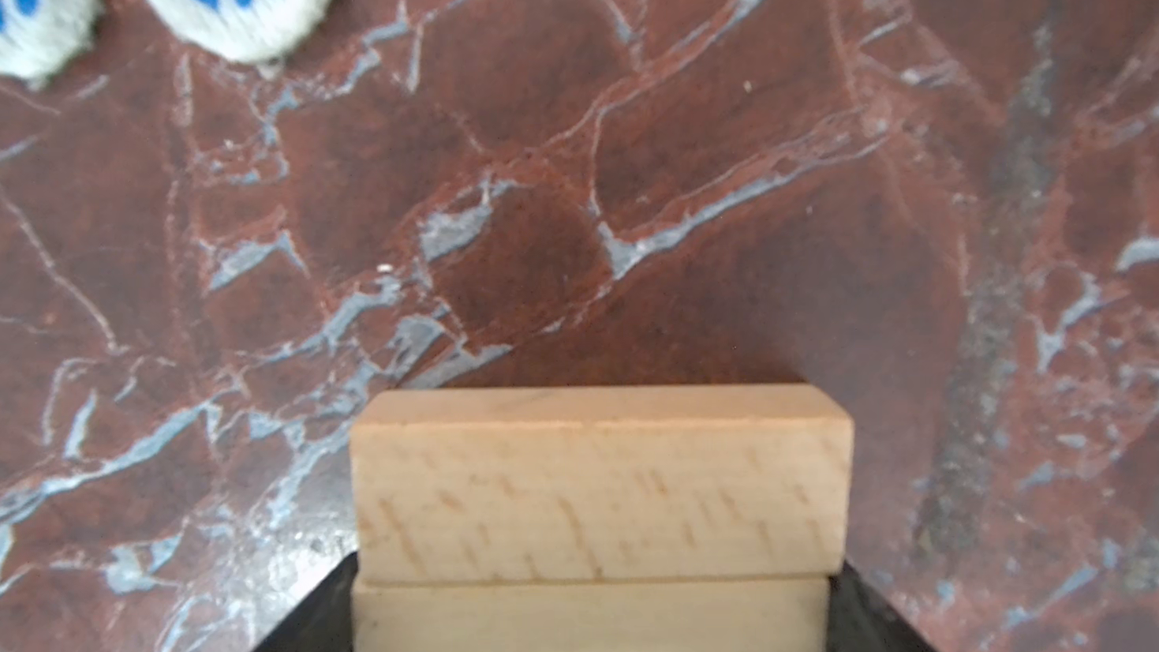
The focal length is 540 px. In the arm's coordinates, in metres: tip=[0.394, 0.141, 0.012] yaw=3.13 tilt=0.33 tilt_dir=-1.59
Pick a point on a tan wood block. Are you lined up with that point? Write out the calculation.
Tan wood block: pixel (617, 482)
Spot straight below the gripper: (579, 577)
Offset right in the image ≈ 0.006 m
Offset up in the image ≈ 0.023 m
Image right, in the arm's axes = (cos(yaw), sin(yaw)) = (cos(3.13), sin(3.13)) = (-1.000, 0.012)
Image up, in the arm's axes = (-sin(yaw), cos(yaw)) = (-0.012, -1.000)
Move = offset right * image right + offset up * image up = 0.006 * (-1.000, 0.012) + 0.023 * (-0.012, -1.000) = (-0.006, -0.023) m
New position = tip + move = (0.394, 0.141) + (-0.006, -0.023) = (0.388, 0.118) m
Length of the move = sqrt((-0.006)^2 + (-0.023)^2) = 0.024 m
Lined up (within 0.02 m)? 0.024 >= 0.02, so no
